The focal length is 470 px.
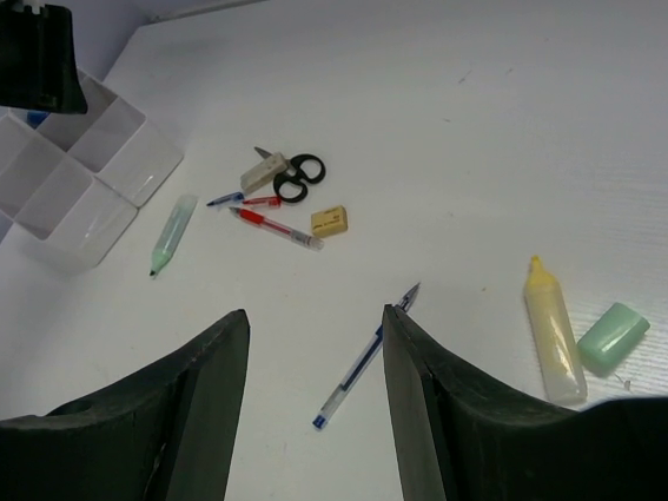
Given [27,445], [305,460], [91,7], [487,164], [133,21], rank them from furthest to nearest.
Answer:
[133,21], [91,7], [487,164], [305,460], [27,445]

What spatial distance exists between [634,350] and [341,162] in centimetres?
30.3

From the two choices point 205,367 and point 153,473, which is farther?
point 205,367

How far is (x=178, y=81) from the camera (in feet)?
2.283

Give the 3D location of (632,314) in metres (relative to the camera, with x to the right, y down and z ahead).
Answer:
(0.188, 0.040, 0.291)

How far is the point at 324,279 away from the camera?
0.419 metres

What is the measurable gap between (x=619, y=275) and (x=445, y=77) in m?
0.260

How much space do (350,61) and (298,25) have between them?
134mm

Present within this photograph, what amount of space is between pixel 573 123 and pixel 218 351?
384mm

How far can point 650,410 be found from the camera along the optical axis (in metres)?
0.033

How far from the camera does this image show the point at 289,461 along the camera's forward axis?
0.354 metres

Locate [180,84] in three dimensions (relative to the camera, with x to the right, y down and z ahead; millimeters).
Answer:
(-227, -246, 689)

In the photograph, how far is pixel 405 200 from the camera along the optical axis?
16.64 inches

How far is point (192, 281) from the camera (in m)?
0.487

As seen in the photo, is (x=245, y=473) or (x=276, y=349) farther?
(x=276, y=349)

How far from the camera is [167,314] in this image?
479mm

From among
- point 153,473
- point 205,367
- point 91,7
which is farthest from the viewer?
point 91,7

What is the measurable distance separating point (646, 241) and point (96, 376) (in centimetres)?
51.3

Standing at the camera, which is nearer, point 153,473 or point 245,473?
point 153,473

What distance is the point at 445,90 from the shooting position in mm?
464

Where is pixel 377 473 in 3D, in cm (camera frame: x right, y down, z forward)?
(3.1, 15.7, 32.3)

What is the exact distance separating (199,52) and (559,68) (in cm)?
52.0

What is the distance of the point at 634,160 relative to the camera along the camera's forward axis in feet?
1.154
